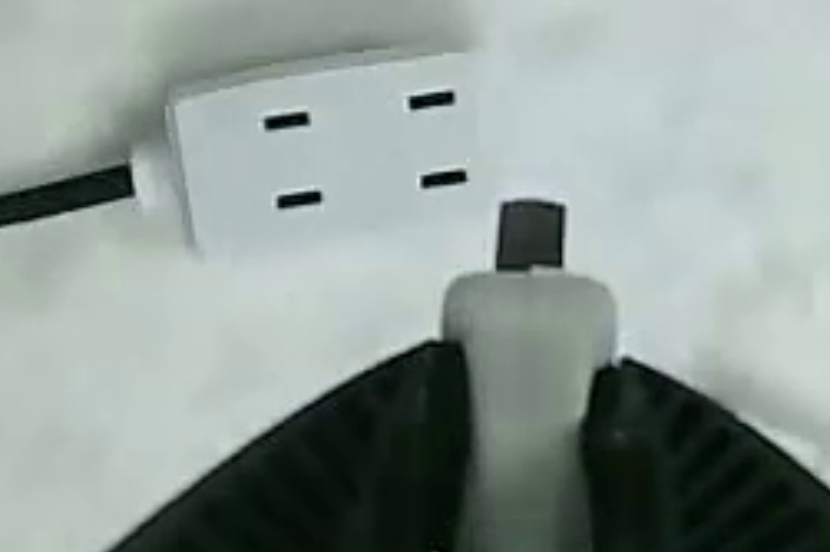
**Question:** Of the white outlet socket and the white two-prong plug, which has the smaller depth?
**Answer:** white two-prong plug

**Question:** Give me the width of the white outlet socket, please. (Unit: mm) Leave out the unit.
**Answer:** 30

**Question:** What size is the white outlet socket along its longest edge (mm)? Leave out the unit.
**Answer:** 50

